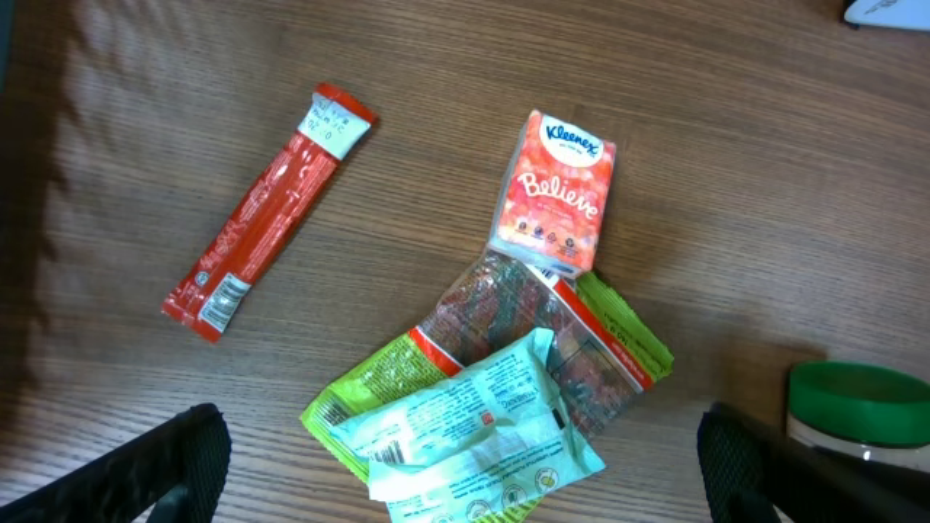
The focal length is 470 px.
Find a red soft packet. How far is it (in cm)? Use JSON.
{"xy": [201, 302], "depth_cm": 25.2}
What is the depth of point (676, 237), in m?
0.288
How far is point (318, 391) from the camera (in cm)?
27.3
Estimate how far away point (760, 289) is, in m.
0.299
